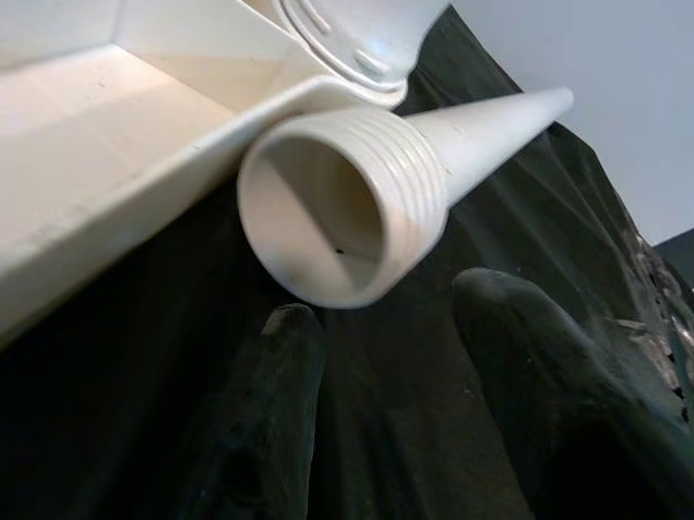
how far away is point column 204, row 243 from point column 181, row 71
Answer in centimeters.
Looks like 9.7cm.
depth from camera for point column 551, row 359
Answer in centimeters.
Estimated at 6.4cm.
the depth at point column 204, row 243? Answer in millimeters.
Approximately 156mm.
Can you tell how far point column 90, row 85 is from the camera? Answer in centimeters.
Looks like 17.6cm.
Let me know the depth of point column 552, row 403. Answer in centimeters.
6.2cm, roughly.
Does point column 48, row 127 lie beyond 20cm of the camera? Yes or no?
no
